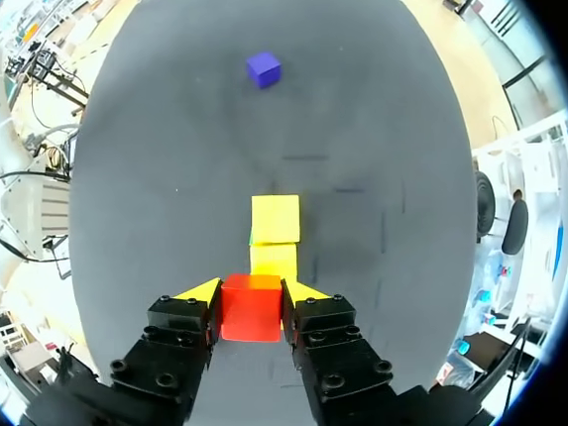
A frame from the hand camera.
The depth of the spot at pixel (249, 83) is 0.222 m.
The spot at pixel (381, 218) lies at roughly 0.228 m from the camera.
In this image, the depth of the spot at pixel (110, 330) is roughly 0.205 m.
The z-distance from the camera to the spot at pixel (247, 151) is 0.221 m.
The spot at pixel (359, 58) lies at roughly 0.231 m from the camera.
